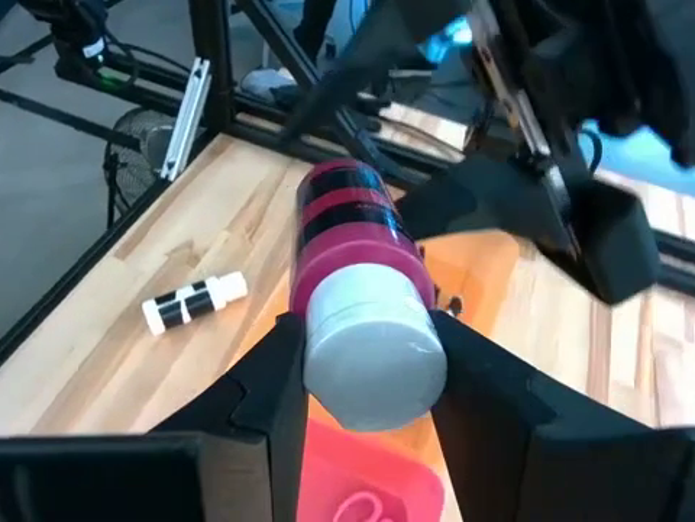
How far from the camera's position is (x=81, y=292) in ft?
1.562

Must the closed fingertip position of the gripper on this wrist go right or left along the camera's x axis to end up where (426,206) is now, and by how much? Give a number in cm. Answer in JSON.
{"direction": "right", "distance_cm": 2.3}

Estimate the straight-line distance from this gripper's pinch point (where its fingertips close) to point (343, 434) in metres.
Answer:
0.277

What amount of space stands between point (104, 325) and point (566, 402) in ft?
1.564

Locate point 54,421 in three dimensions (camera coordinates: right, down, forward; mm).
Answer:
(-255, 139, 397)

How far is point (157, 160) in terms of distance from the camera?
608 millimetres

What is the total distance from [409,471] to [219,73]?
19.82 inches

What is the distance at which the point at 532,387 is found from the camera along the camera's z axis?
0.233 feet

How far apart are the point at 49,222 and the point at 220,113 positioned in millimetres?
1287

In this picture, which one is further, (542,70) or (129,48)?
(129,48)

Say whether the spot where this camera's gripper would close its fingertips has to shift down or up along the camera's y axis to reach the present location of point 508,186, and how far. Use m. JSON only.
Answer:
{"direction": "up", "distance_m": 0.045}

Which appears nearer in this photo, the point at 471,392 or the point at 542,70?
the point at 471,392

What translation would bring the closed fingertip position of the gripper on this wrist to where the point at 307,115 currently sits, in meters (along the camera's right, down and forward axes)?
(-0.020, -0.067, 0.050)

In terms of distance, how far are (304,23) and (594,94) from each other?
6.143 feet

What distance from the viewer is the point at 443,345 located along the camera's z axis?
0.090m

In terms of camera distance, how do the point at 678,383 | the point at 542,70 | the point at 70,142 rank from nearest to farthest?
the point at 542,70, the point at 678,383, the point at 70,142

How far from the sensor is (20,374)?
41.8 centimetres

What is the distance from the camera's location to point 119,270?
1.632 feet

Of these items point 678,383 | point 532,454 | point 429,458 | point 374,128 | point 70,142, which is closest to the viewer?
point 532,454

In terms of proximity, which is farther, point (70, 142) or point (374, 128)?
point (70, 142)

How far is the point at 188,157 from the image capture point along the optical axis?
61.8cm

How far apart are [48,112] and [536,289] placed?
215.4 cm

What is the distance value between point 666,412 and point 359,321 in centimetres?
51.4

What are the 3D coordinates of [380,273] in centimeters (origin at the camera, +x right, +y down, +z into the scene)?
(0.7, 0.2, 9.6)

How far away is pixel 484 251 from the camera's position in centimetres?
56.6

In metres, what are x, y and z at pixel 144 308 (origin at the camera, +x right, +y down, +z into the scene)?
(-0.192, 0.044, 0.437)

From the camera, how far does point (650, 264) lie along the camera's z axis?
0.177 m
